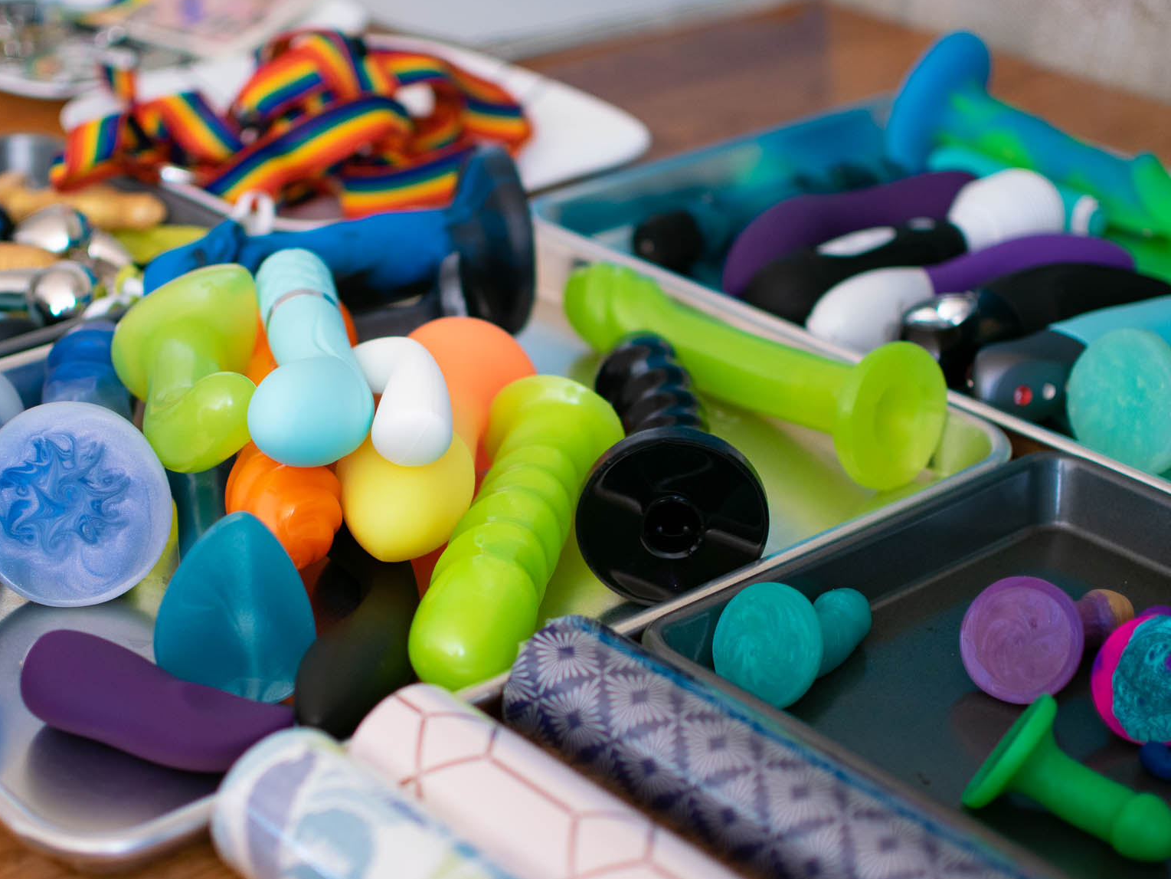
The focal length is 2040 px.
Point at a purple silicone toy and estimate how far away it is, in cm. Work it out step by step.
Position in the image: (139, 704)
Edges: (22, 667), (289, 726)
Size in pixels = √((289 − 22)² + (726 − 667)²) = 273 px
Physical size ≈ 8.3 cm
Depth = focal length × physical size ÷ size in pixels = 2040 × 8.3 ÷ 273 = 62.0 cm
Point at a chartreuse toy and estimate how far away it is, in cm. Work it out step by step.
Position in the image: (779, 376)
Edges: (564, 287), (938, 437)
Size in pixels = √((938 − 564)² + (437 − 287)²) = 403 px
Physical size ≈ 15.8 cm
Depth = focal length × physical size ÷ size in pixels = 2040 × 15.8 ÷ 403 = 80.0 cm
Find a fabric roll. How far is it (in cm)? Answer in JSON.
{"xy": [583, 841], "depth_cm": 56.7}
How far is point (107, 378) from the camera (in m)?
0.77
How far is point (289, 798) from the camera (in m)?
0.57
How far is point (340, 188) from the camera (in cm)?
103.4
